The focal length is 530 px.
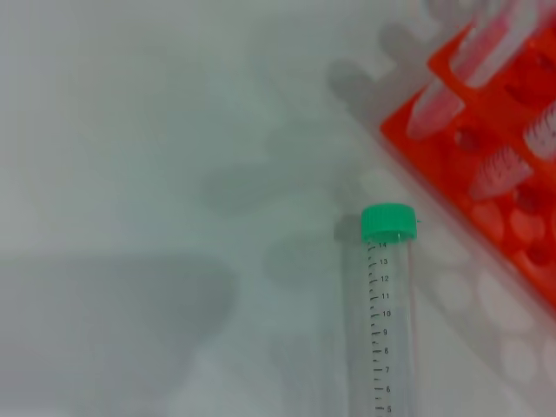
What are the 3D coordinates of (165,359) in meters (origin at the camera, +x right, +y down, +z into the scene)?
(-0.038, 0.052, 0.188)

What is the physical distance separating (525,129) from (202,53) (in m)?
0.135

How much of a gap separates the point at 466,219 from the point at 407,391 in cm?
8.1

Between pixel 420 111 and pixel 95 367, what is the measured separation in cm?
15.7

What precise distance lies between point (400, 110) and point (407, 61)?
0.039 meters

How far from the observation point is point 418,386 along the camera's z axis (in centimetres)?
20.4

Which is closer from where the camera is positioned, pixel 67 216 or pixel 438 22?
pixel 67 216

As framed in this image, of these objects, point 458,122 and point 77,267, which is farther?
point 458,122

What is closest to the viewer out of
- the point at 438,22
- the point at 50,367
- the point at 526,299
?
the point at 50,367

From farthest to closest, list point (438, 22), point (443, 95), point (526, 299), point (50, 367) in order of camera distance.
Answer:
1. point (438, 22)
2. point (526, 299)
3. point (443, 95)
4. point (50, 367)

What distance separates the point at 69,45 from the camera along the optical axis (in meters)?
0.222

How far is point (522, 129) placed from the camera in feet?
0.617

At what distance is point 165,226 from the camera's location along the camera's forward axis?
205mm

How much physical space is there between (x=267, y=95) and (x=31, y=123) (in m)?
0.096

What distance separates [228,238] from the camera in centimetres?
20.8

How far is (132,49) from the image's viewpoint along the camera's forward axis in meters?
0.228

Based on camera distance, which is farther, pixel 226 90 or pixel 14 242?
pixel 226 90

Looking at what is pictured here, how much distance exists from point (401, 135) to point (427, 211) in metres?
0.035

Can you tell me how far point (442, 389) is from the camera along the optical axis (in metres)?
0.205

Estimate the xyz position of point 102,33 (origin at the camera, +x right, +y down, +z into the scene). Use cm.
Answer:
(-7.2, -7.6, 22.7)

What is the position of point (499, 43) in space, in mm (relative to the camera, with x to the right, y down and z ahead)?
(75, -55, 176)

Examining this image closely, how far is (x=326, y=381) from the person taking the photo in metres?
0.197

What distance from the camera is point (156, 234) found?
203 mm
